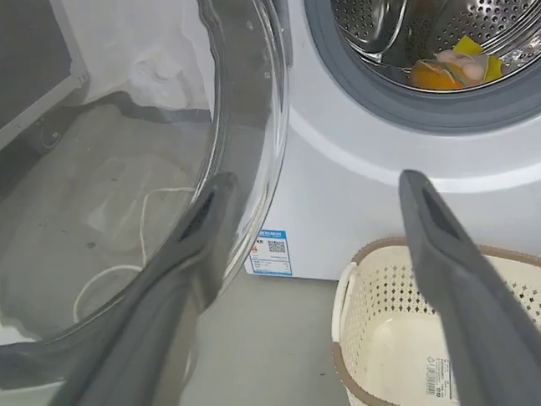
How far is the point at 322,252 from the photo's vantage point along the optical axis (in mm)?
652

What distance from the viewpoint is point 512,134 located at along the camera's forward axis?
0.456m

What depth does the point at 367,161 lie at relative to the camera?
532 millimetres

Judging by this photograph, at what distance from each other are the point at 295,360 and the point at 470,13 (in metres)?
0.685

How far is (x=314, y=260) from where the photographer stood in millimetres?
670

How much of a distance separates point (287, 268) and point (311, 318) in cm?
8.9

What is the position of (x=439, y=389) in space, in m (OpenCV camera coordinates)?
(0.232, 0.257, 0.561)

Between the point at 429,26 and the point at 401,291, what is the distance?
1.681 feet

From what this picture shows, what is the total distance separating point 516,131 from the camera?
0.453 meters

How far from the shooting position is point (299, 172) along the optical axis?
55.3 cm

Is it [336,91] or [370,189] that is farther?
[370,189]

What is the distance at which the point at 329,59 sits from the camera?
1.490 feet

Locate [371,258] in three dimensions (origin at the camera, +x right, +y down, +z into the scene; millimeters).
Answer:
(143, 78, 575)

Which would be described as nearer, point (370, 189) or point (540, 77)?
point (540, 77)

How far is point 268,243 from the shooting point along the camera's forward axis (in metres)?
0.666

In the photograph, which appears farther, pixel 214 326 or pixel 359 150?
pixel 214 326

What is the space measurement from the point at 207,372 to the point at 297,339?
5.51 inches

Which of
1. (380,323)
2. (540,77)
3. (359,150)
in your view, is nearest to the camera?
(540,77)

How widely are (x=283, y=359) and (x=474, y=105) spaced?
45.5 cm

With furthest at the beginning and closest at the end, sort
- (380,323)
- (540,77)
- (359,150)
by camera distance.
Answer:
(380,323) → (359,150) → (540,77)

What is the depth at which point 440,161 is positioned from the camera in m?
0.506

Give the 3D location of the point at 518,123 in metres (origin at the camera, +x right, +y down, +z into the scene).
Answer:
(0.296, -0.093, 0.448)

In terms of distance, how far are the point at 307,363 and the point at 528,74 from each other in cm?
49.9
